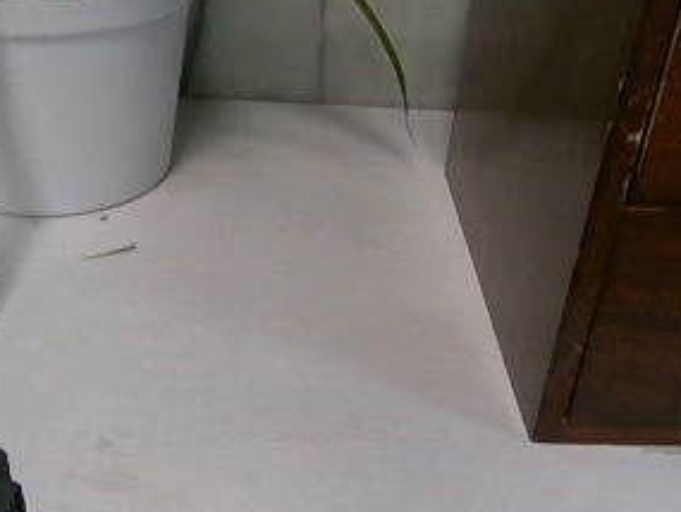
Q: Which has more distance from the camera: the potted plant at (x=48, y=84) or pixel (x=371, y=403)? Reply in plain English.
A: The potted plant at (x=48, y=84) is further.
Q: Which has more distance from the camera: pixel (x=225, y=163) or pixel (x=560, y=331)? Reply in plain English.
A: Pixel (x=225, y=163) is further.
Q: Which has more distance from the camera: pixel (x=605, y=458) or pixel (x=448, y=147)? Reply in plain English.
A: Pixel (x=448, y=147) is further.
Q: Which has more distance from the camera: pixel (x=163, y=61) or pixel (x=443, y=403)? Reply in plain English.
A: Pixel (x=163, y=61) is further.
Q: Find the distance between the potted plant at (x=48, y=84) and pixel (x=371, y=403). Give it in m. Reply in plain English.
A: Straight line: 0.235 metres.
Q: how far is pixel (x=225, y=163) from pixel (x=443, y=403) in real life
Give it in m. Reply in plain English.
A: The distance is about 0.266 metres.
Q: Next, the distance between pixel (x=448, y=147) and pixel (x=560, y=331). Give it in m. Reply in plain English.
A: Around 0.312 metres, point to point.
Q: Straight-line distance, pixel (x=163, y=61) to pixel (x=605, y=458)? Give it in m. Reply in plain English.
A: I'd say 0.315 metres.
